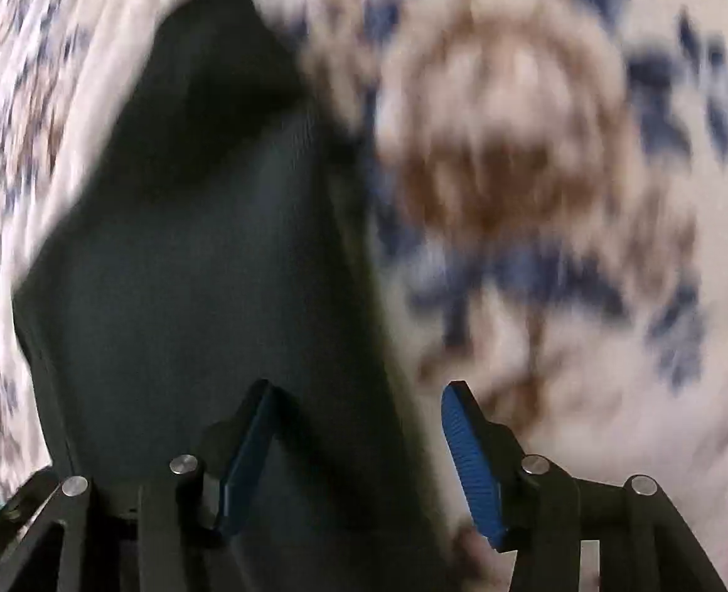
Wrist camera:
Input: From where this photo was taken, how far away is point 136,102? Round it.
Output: 0.15 m
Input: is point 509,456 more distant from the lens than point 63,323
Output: No
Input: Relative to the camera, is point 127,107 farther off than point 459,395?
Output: Yes
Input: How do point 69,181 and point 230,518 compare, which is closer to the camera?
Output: Point 230,518
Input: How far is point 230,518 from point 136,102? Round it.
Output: 0.18 m
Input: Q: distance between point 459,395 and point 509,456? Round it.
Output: 0.03 m
